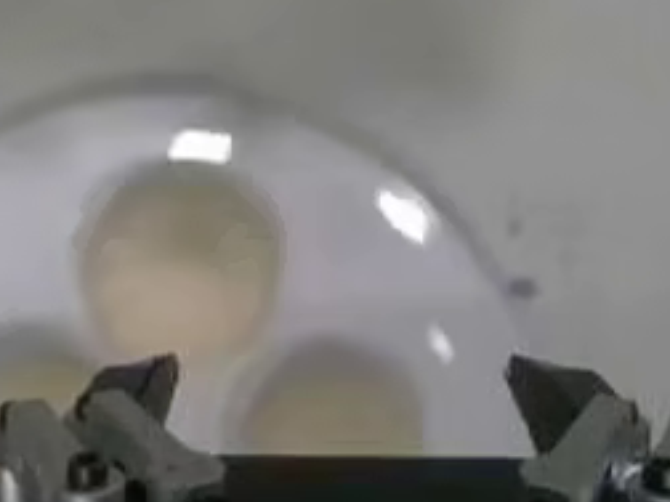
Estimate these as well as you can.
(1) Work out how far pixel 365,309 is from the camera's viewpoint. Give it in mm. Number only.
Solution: 376
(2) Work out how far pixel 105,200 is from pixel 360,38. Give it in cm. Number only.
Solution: 13.7
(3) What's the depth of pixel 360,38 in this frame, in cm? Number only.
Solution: 39.2
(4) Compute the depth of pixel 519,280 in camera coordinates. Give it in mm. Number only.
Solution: 394
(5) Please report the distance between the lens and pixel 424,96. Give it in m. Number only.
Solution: 0.396
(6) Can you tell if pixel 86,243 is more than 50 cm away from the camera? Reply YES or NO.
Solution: NO
